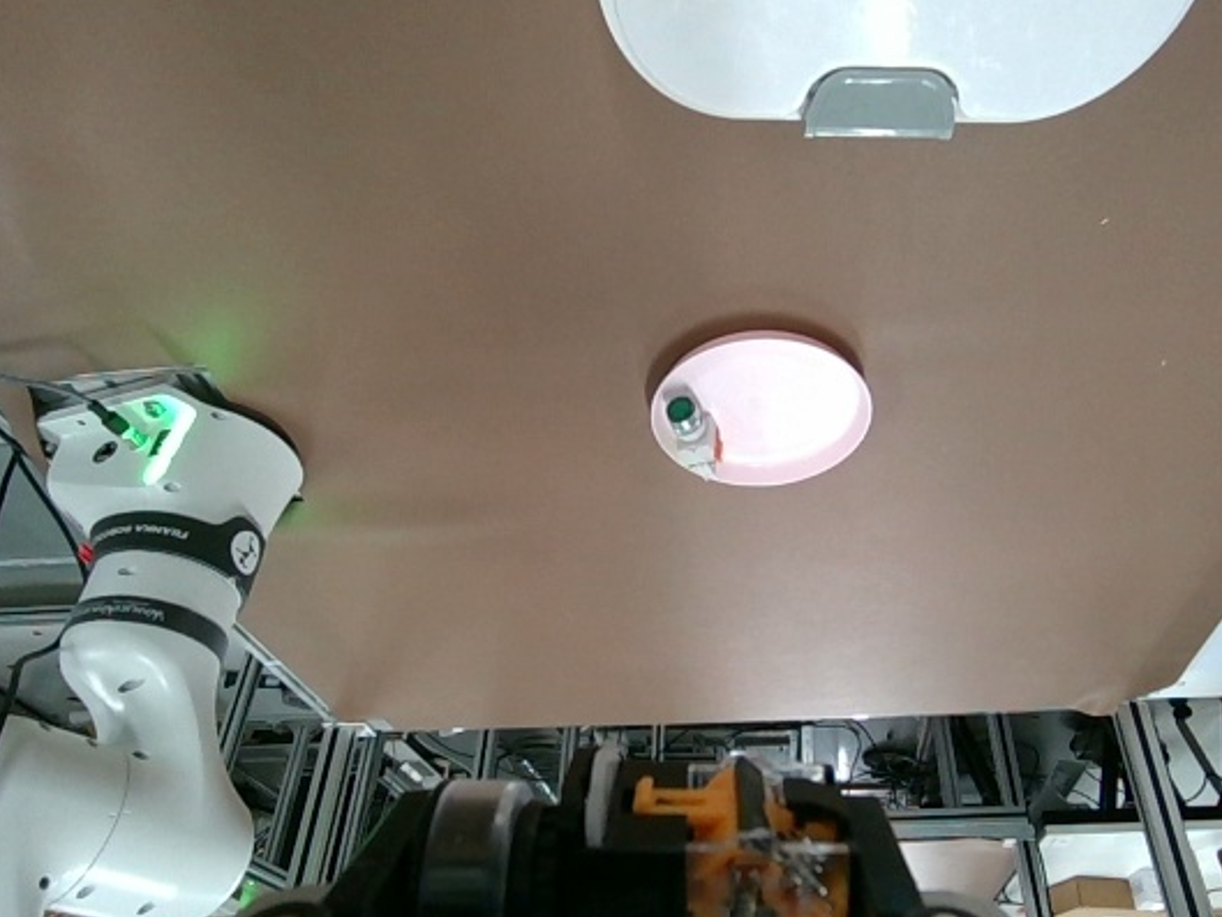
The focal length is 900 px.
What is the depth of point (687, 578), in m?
0.990
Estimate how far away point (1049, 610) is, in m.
1.043
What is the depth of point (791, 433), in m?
0.778
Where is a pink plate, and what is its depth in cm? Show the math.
Pixel: (761, 407)
Edge pixels: (650, 408), (872, 408)
Apparent size = 872 - 650 = 222 px
Physical size ~ 18.3 cm
Distance from the camera = focal length * physical size / apparent size = 900 * 18.3 / 222 = 74.2 cm
